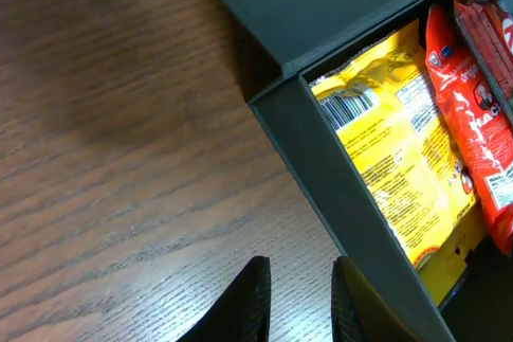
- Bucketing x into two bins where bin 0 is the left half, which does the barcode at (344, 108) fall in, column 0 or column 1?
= column 1
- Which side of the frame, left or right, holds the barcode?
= right
